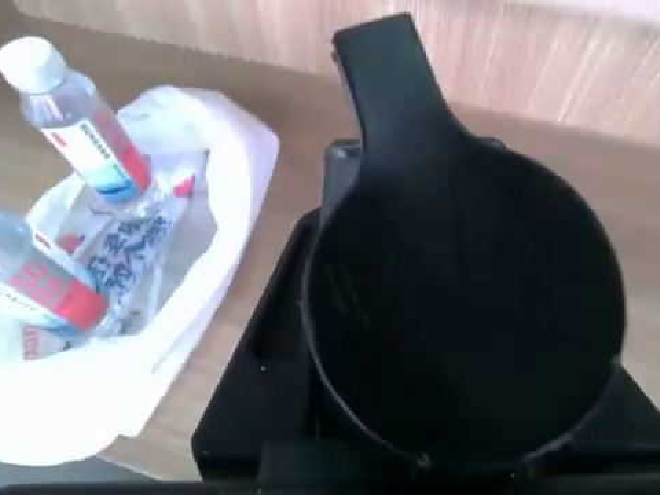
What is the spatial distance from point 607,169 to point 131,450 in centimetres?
52.9

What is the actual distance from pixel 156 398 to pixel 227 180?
0.689 feet

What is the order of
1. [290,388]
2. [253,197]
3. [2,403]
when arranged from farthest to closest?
[253,197], [2,403], [290,388]

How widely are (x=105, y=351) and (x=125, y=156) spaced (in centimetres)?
17.6

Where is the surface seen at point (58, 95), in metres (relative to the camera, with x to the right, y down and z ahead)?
(-0.214, -0.121, 0.367)

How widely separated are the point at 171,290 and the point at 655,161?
1.736ft

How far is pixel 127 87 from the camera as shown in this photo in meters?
0.561

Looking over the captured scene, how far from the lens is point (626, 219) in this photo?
1.412 ft

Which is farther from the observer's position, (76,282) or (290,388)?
(76,282)

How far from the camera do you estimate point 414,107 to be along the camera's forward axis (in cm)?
7.4

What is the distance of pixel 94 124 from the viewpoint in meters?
0.381

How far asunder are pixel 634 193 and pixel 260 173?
1.275 feet

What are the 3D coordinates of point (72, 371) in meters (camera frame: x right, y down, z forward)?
(-0.189, 0.092, 0.341)

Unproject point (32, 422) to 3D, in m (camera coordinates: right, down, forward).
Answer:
(-0.220, 0.130, 0.346)

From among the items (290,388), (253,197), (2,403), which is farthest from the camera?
(253,197)

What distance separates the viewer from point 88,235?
0.473 metres

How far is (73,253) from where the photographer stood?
0.461 meters

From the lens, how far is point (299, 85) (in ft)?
1.767

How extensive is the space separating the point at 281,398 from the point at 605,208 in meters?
0.470

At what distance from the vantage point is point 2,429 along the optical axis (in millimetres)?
347

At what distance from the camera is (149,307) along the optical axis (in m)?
0.438

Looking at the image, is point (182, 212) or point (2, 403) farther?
point (182, 212)

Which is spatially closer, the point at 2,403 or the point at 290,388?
the point at 290,388
